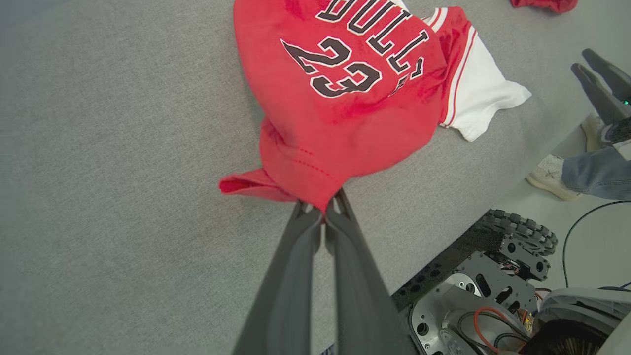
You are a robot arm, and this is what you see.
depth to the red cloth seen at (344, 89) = 25.1 cm
